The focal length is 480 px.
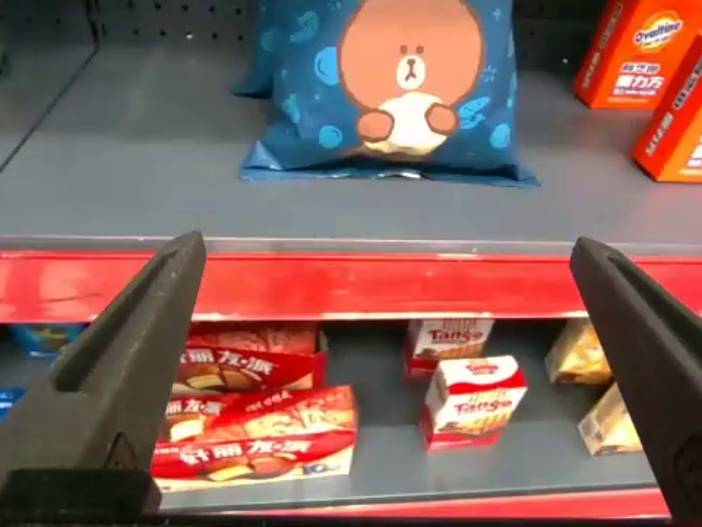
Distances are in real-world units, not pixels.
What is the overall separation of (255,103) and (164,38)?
160 millimetres

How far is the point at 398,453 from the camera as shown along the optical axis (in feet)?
2.042

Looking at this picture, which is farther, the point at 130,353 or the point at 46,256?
the point at 46,256

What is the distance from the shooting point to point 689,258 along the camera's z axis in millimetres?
302

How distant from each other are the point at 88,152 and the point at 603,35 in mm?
431

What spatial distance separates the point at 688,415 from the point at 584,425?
0.658m

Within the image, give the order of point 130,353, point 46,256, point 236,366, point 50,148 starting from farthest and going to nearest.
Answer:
point 236,366 > point 50,148 > point 46,256 > point 130,353

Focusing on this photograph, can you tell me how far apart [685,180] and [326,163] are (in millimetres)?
271

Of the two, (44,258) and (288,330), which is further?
(288,330)

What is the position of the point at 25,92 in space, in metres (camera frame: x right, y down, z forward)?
(-0.263, -0.138, 0.391)

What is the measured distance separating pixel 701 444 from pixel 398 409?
611 millimetres

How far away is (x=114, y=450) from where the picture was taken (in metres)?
0.077

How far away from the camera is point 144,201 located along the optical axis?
297 millimetres

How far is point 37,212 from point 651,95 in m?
0.504

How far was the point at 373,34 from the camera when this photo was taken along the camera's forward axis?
0.883 ft

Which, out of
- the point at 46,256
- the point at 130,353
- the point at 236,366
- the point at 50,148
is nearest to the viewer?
the point at 130,353

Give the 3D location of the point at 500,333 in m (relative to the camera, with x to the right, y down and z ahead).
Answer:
(0.241, 0.112, 0.760)

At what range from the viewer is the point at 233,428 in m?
0.514

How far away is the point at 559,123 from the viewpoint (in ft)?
1.380

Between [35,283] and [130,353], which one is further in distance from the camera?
[35,283]

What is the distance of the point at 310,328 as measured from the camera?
609 millimetres

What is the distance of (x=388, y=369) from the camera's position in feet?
2.300

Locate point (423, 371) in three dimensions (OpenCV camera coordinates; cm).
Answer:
(10.5, 15.5, 68.5)
